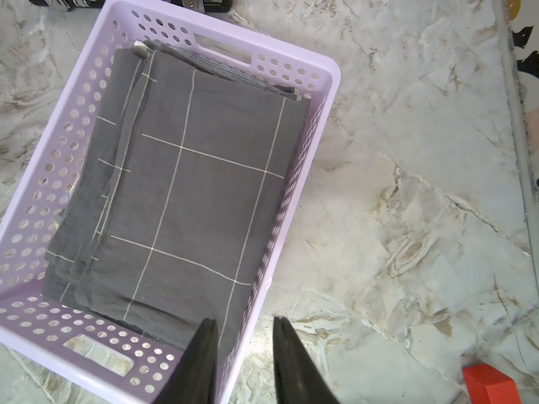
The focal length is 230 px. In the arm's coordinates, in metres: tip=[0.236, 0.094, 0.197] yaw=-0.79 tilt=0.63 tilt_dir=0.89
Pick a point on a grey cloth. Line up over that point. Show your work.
Grey cloth: at (157, 246)
Where the gripper would land: (256, 284)
Gap right in the image ≈ -0.096 m
Gap up in the image ≈ 0.029 m
Image right, in the arm's axes = (cos(yaw), sin(yaw)) = (cos(-0.79), sin(-0.79)) = (0.704, -0.710)
Image up, in the arm's axes = (-sin(yaw), cos(yaw)) = (0.710, 0.704)
Move = gap right * image right + gap up * image up = -0.096 * (0.704, -0.710) + 0.029 * (0.710, 0.704) = (-0.047, 0.089) m
Goal = tip + move = (0.236, 0.094) + (-0.047, 0.089) = (0.189, 0.183) m
Length of the move = sqrt((-0.047)^2 + 0.089^2) = 0.101 m
Lined up before moving (within 0.02 m)? 0.101 >= 0.02, so no
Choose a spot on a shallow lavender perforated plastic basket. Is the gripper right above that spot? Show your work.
Shallow lavender perforated plastic basket: at (32, 324)
Where the gripper would land: (256, 284)
Gap right in the image ≈ -0.202 m
Gap up in the image ≈ -0.038 m
Image right, in the arm's axes = (cos(yaw), sin(yaw)) = (cos(-0.79), sin(-0.79)) = (0.704, -0.710)
Image up, in the arm's axes = (-sin(yaw), cos(yaw)) = (0.710, 0.704)
Move = gap right * image right + gap up * image up = -0.202 * (0.704, -0.710) + (-0.038) * (0.710, 0.704) = (-0.169, 0.117) m
Goal = tip + move = (0.236, 0.094) + (-0.169, 0.117) = (0.067, 0.211) m
Length of the move = sqrt((-0.169)^2 + 0.117^2) = 0.206 m
Lined up (within 0.02 m)? 0.206 >= 0.02, so no
